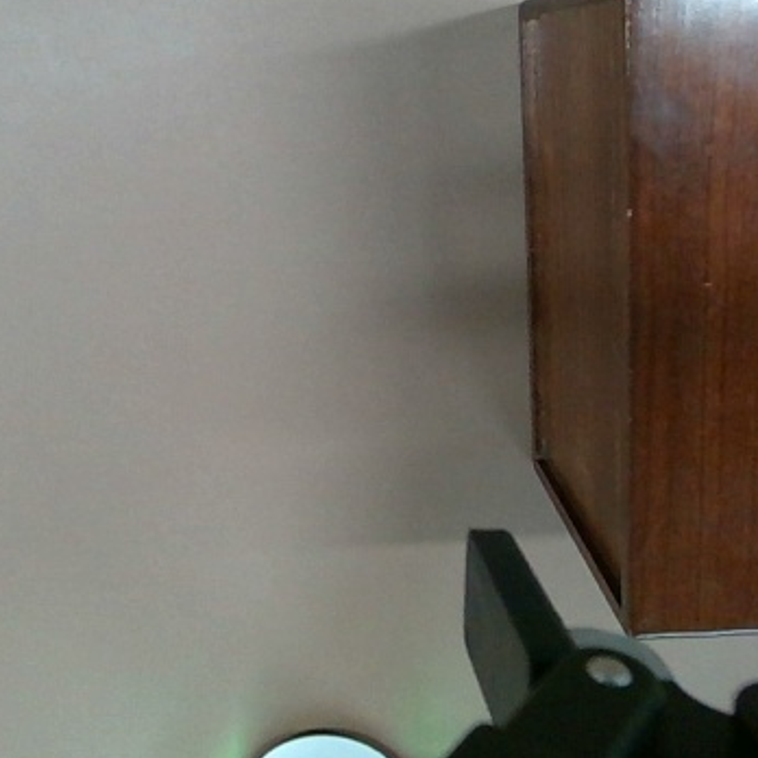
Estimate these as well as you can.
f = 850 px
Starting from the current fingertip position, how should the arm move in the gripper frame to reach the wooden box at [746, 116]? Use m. 0.230 meters right, 0.106 meters up, 0.234 meters forward
